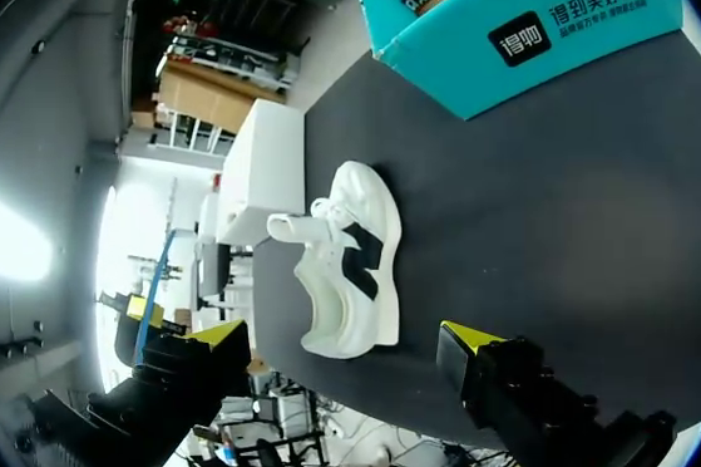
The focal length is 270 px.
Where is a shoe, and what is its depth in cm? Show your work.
Location: (350, 234)
Edge pixels: (326, 198), (370, 347)
Span in the image = √((370 - 326)² + (347 - 198)²) = 155 px
Physical span ≈ 21.0 cm
Depth = focal length · physical span / span in the image = 270 · 21.0 / 155 = 36.6 cm
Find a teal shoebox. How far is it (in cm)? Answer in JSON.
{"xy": [482, 23], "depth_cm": 15.0}
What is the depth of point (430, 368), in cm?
29.6
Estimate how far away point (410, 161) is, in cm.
36.7
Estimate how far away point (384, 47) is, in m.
0.213
